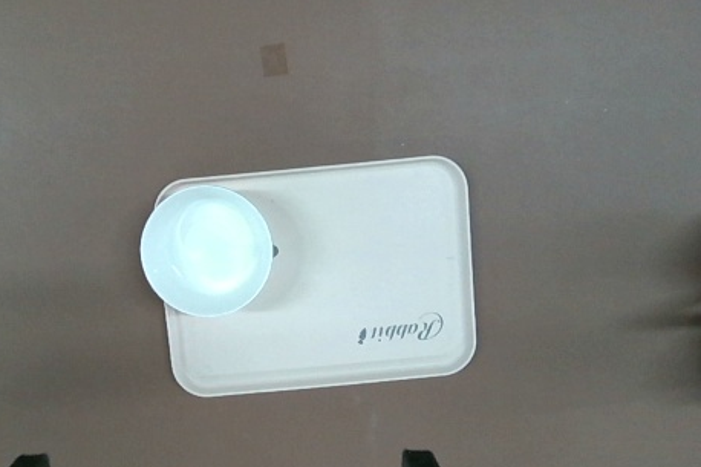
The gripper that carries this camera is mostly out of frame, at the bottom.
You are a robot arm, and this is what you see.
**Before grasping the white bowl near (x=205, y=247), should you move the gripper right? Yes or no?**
no

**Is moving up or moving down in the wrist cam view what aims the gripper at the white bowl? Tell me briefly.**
Looks like up.

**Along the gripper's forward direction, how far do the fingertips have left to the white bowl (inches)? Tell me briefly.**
That'd be 16.2 in.

